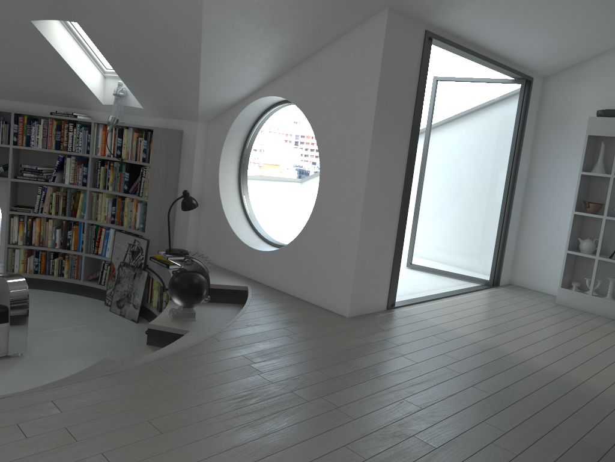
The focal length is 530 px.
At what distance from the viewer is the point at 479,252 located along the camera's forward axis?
2685cm

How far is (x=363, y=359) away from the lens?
11.4ft

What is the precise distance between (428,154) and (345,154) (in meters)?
24.0

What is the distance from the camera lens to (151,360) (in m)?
3.08

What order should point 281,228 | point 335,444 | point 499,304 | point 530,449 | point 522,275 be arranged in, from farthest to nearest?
point 281,228, point 522,275, point 499,304, point 530,449, point 335,444

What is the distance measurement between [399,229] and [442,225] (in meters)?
23.5

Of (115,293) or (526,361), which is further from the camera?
(115,293)

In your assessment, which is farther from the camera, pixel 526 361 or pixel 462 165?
pixel 462 165

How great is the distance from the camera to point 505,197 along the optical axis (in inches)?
238

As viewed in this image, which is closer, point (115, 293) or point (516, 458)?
point (516, 458)

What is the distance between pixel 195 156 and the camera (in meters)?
5.69

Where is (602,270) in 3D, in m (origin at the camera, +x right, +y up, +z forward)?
(13.58, -2.55, 24.53)

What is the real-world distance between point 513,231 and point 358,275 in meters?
2.81

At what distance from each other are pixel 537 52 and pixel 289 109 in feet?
95.1

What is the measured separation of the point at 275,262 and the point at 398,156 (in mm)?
1504

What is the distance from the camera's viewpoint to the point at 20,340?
4.46 metres

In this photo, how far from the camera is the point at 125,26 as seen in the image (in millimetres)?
4517

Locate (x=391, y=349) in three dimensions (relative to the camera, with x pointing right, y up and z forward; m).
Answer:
(0.59, -0.94, 3.72)

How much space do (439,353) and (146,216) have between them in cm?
345

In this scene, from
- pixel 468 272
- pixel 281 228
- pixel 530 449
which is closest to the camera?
pixel 530 449

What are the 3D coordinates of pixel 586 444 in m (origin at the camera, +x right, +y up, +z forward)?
(1.42, -1.16, 2.70)

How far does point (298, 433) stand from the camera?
248cm

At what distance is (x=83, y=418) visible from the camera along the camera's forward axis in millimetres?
2381
